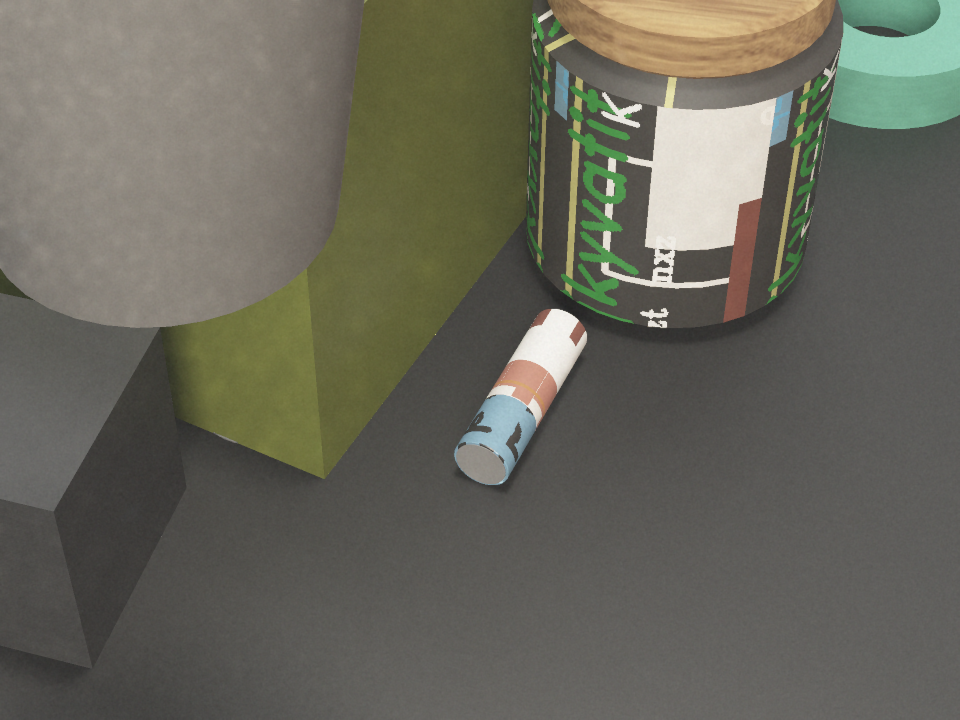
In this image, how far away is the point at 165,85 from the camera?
23.3 cm

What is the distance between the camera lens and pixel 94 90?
9.12 inches

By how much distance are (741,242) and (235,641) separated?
0.157 metres

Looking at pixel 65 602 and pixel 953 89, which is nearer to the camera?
pixel 65 602

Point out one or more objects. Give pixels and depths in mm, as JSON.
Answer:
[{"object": "battery", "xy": [520, 397], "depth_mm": 456}]

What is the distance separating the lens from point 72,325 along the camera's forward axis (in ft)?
1.361

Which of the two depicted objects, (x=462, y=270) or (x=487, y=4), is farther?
(x=462, y=270)

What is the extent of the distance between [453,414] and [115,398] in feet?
0.328

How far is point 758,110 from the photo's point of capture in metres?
0.436

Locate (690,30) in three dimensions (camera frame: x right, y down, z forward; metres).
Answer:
(0.047, -0.074, 0.422)

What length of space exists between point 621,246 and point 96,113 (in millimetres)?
247

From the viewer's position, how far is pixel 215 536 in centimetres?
44.3

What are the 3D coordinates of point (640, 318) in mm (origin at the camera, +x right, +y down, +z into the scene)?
(41, -11, 483)

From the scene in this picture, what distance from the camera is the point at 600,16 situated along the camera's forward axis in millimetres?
428

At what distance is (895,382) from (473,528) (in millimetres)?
117

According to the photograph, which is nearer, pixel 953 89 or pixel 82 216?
pixel 82 216

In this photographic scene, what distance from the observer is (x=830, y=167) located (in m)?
0.537

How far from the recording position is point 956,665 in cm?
41.9
